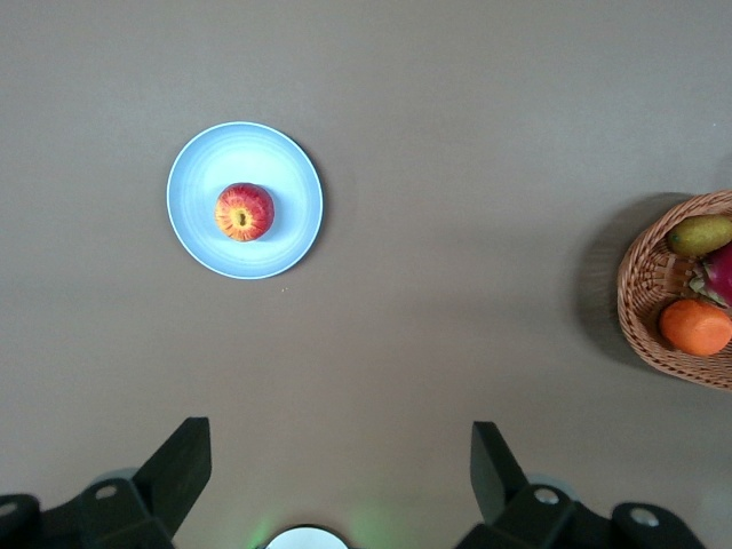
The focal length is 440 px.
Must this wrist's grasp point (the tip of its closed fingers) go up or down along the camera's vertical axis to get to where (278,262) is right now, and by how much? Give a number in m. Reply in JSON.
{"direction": "up", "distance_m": 0.084}

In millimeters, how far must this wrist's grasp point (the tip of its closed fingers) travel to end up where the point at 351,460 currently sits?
554

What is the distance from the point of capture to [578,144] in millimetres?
570

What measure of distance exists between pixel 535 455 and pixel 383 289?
1.153 feet

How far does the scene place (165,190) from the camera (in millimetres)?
582

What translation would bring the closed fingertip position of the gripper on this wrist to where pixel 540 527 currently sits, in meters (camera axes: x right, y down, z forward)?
(0.047, -0.009, -0.071)

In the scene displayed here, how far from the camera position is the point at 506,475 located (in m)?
0.116

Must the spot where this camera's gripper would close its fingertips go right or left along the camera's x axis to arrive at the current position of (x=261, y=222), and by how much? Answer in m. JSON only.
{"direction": "left", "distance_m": 0.120}

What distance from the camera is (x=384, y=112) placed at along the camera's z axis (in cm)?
56.0

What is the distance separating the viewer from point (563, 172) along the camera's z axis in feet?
1.896

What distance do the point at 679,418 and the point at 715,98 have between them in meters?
0.450

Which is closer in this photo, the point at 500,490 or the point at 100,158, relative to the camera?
the point at 500,490

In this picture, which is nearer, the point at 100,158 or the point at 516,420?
the point at 100,158

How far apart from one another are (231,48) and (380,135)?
0.692 ft

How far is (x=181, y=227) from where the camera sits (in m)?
0.574

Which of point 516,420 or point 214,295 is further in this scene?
point 516,420

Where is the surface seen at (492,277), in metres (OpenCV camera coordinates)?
(0.169, -0.003, 0.610)

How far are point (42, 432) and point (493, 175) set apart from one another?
75.6 centimetres

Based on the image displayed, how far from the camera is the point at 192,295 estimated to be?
0.615 metres

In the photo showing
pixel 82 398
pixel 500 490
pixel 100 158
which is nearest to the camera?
pixel 500 490

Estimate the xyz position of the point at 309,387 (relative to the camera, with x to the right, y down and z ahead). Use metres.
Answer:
(-0.088, 0.157, 0.647)

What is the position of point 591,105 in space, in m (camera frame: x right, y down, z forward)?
(0.282, -0.221, 0.559)

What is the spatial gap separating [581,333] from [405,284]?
0.863 feet

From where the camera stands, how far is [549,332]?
628 millimetres

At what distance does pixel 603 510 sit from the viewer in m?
0.695

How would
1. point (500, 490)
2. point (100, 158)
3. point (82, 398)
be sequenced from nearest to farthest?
point (500, 490) → point (100, 158) → point (82, 398)

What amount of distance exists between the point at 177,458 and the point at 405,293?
1.646ft
